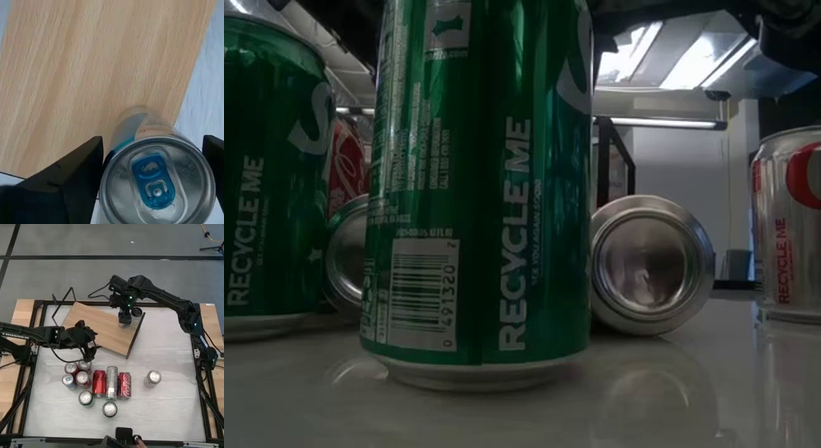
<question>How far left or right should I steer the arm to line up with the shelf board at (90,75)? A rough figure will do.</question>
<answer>0.05 metres to the left</answer>
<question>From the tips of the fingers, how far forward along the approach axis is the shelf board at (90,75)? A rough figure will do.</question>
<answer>0.12 metres</answer>
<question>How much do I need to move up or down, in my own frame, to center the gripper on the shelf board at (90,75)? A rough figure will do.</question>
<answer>0.02 metres up</answer>
